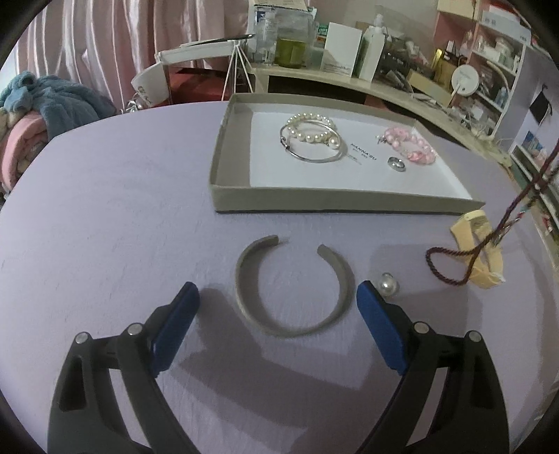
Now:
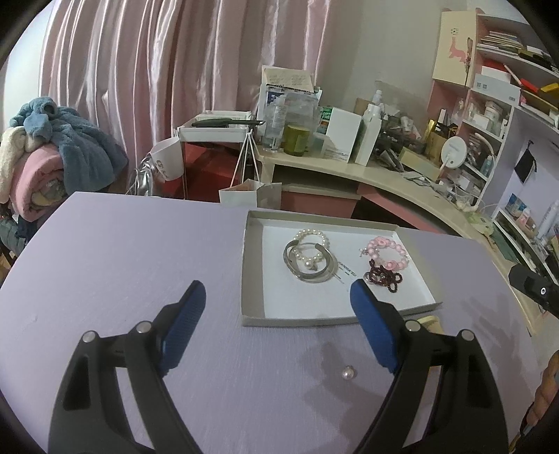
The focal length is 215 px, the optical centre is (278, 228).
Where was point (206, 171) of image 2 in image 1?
[194, 93]
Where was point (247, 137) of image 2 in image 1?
[235, 49]
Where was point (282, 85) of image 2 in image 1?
[272, 5]
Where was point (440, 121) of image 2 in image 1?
[449, 50]
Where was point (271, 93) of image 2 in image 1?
[260, 13]
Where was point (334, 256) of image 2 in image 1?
[344, 139]
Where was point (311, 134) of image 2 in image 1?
[308, 48]
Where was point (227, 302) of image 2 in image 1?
[200, 186]
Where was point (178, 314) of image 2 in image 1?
on the gripper
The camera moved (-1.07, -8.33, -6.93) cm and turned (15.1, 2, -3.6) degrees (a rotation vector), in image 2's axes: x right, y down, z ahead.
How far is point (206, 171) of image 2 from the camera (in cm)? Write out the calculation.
Match in image 1: (194, 93)
Lens distortion: too large to triangulate
Depth: about 63.6 cm
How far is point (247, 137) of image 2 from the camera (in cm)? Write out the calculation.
Match in image 1: (235, 49)
Lens distortion: too large to triangulate
Depth: about 56.4 cm
